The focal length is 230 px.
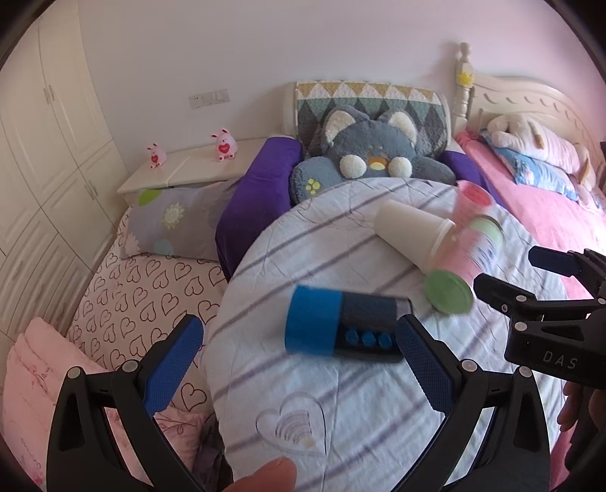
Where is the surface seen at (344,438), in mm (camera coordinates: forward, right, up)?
(153, 42, -168)

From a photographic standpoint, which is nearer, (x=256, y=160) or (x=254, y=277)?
(x=254, y=277)

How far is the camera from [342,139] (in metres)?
0.783

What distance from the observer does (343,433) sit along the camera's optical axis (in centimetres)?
15.6

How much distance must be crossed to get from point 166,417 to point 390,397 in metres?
0.530

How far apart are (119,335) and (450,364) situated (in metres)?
1.016

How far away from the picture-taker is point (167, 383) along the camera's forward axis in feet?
0.223

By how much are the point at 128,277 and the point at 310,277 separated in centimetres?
98.4

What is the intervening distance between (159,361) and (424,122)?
1069 millimetres

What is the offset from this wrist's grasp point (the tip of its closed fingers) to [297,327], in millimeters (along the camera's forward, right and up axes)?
(50, 0, -29)

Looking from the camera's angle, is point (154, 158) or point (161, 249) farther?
point (154, 158)

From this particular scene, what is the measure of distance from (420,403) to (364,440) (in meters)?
0.064

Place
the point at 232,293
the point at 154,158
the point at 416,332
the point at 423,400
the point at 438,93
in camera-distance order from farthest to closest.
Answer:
the point at 154,158 > the point at 438,93 > the point at 232,293 > the point at 423,400 > the point at 416,332

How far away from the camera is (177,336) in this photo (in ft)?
0.277

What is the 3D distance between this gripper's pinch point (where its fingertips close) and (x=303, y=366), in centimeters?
10.9

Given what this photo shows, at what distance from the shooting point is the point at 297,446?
0.497 feet

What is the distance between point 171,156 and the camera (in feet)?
4.089

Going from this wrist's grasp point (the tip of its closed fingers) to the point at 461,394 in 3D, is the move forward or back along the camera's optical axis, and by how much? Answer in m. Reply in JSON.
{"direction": "back", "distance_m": 0.082}

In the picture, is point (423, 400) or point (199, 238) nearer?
point (423, 400)

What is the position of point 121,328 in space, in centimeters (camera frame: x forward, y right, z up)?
(69.3, -70.6, -31.8)

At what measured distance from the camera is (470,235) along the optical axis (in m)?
0.217

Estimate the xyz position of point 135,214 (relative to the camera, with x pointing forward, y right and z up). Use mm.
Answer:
(933, -796, 170)

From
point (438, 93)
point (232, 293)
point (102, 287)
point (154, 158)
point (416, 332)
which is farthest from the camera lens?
point (154, 158)

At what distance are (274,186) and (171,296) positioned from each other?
55.8 cm

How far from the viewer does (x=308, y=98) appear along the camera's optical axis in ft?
2.704

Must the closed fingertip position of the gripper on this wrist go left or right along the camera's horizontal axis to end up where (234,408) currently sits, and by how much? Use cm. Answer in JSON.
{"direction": "left", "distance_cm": 6.0}

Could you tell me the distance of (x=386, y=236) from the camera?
281 millimetres
